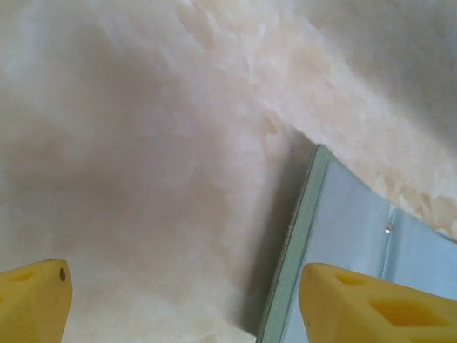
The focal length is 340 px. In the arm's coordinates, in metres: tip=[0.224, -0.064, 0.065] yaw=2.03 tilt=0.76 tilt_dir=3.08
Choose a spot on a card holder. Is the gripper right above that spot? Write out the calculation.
Card holder: pixel (346, 238)
Where the gripper would land: (127, 257)
Gap right in the picture ≈ 0.114 m
Gap up in the picture ≈ 0.007 m
Picture right, in the arm's axes = (cos(yaw), sin(yaw)) = (cos(2.03), sin(2.03)) = (-0.443, 0.896)
Picture up, in the arm's axes = (-sin(yaw), cos(yaw)) = (-0.896, -0.443)
Move = gap right * picture right + gap up * picture up = 0.114 * (-0.443, 0.896) + 0.007 * (-0.896, -0.443) = (-0.057, 0.099) m
Goal = tip + move = (0.224, -0.064) + (-0.057, 0.099) = (0.167, 0.035) m
Length of the move = sqrt((-0.057)^2 + 0.099^2) = 0.114 m
Lined up (within 0.02 m)? 0.114 >= 0.02, so no
